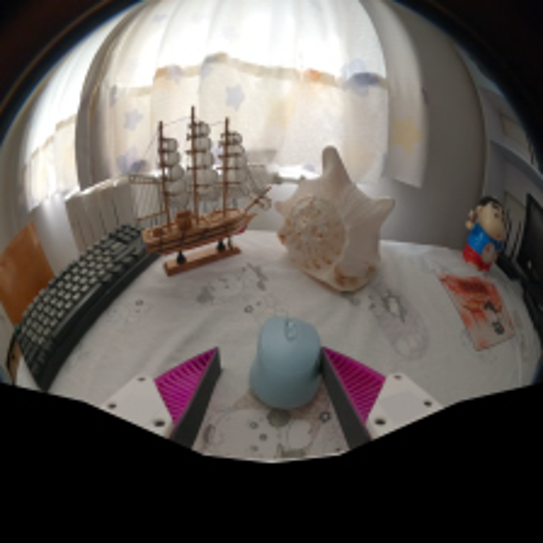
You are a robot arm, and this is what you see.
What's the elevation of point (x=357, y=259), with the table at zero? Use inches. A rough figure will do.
About 2 inches.
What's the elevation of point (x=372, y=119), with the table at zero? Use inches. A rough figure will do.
About 11 inches.
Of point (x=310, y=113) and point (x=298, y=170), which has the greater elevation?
Point (x=310, y=113).
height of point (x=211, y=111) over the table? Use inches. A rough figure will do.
About 10 inches.
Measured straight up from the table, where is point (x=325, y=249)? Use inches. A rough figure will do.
About 2 inches.
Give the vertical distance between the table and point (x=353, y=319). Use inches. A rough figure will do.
About 0 inches.
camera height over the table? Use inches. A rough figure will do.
About 7 inches.
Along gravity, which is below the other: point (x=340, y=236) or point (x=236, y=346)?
Point (x=236, y=346).
